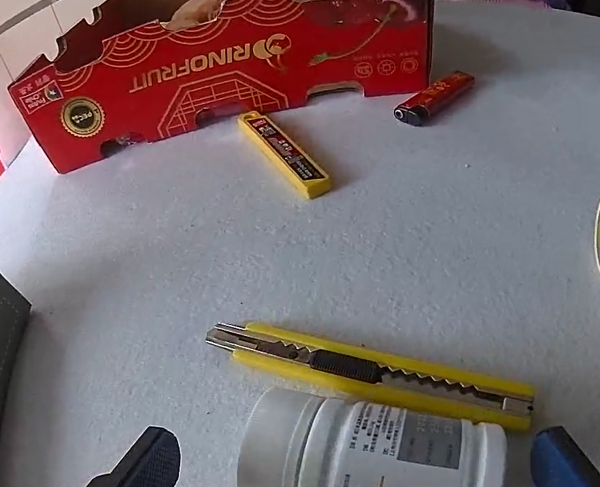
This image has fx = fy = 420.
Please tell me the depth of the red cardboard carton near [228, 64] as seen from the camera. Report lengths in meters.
0.250 m
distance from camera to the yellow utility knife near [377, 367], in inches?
5.4 in
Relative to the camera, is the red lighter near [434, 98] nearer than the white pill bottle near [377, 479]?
no
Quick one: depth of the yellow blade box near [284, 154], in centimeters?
22.9 cm
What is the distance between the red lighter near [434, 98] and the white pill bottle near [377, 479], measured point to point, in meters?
0.229 m
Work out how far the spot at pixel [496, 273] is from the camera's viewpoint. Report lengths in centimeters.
16.4 cm
